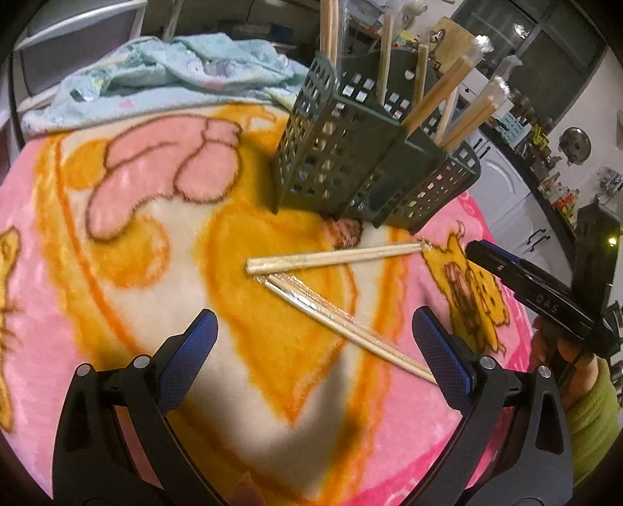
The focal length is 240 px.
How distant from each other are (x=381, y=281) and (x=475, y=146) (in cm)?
133.5

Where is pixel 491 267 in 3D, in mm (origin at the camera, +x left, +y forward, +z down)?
(-152, 161, 17)

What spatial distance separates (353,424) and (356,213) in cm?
18.0

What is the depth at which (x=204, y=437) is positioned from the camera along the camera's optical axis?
0.298 ft

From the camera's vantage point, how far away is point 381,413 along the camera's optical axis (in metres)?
0.139

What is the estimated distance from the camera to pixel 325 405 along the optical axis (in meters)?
0.129

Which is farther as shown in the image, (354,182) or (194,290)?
(354,182)

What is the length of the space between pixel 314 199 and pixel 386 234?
0.299 feet

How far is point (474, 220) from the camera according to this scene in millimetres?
373

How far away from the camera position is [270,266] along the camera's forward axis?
0.161m

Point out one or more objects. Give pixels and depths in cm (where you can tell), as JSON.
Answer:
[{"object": "green sleeve", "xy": [592, 409]}, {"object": "dark green slotted utensil holder", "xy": [351, 167], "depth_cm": 17.3}, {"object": "crumpled light blue towel", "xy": [175, 74], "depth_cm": 21.4}]

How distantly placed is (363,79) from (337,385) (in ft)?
0.793

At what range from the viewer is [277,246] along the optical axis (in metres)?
0.178

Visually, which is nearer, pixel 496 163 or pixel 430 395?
pixel 430 395

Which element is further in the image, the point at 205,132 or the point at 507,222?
the point at 507,222

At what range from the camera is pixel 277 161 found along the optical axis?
213 mm

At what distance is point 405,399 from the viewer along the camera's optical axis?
0.495ft

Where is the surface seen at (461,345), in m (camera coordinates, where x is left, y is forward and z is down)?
(-0.057, 0.073, 0.037)
